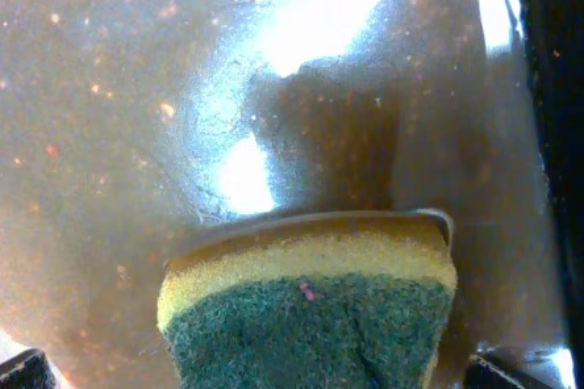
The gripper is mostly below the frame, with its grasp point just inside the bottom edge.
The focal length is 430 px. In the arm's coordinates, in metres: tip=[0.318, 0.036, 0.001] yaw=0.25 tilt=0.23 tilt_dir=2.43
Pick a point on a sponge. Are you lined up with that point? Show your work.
Sponge: pixel (305, 304)
Going straight down, the gripper lands at: (253, 374)
Gap right in the image ≈ 0.011 m
Gap up in the image ≈ 0.024 m
Image right, in the arm's axes = (cos(yaw), sin(yaw)) = (cos(0.25), sin(0.25)) = (0.969, 0.247)
Image up, in the arm's axes = (-sin(yaw), cos(yaw)) = (-0.247, 0.969)
Move = gap right × image right + gap up × image up = 0.011 × (0.969, 0.247) + 0.024 × (-0.247, 0.969) = (0.005, 0.026) m
Target = tip + move = (0.318, 0.036) + (0.005, 0.026) = (0.323, 0.062) m
Length of the move = √(0.005² + 0.026²) = 0.026 m
Lined up (within 0.02 m)? 0.026 ≥ 0.02, so no
